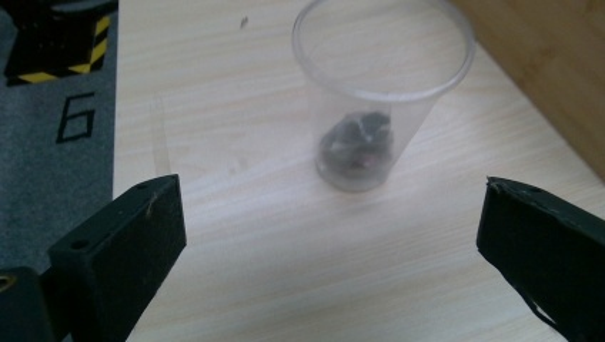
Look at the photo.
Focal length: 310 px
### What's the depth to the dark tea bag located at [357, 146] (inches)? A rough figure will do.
6 in

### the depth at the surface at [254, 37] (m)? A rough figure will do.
0.27 m

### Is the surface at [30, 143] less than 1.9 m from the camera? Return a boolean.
True

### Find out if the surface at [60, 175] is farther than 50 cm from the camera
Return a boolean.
True

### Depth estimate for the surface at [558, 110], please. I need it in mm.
204 mm

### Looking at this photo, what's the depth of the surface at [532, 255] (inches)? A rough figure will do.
3 in

